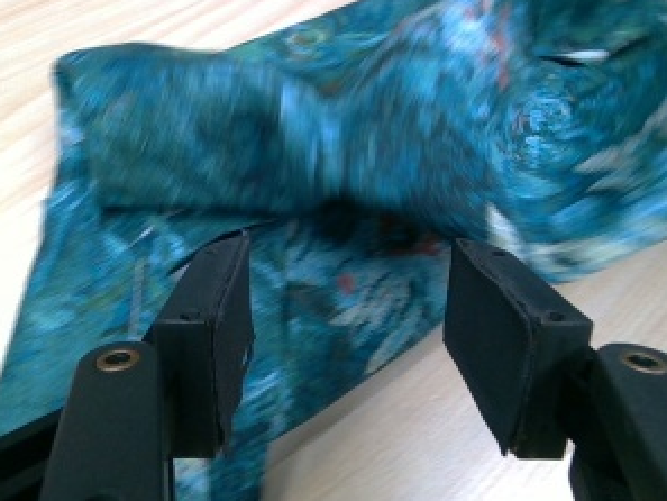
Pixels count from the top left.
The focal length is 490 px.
1. What's the z-distance of the spot at pixel (97, 326) from the camera?
a: 11.2 inches b: 5.3 inches c: 2.5 inches
b
2. What's the z-distance of the spot at pixel (32, 230) from the camera?
a: 11.7 inches b: 6.2 inches c: 3.3 inches d: 21.9 inches
b
3. What's the z-distance of the spot at pixel (70, 32) from the camera?
a: 8.2 inches b: 12.3 inches
a
4. What's the z-distance of the spot at pixel (582, 416) from the camera?
a: 1.8 inches b: 1.1 inches c: 2.8 inches d: 4.4 inches
c
5. What's the z-distance of the spot at pixel (227, 133) from the camera?
a: 5.8 inches b: 2.0 inches c: 4.1 inches d: 2.9 inches
a
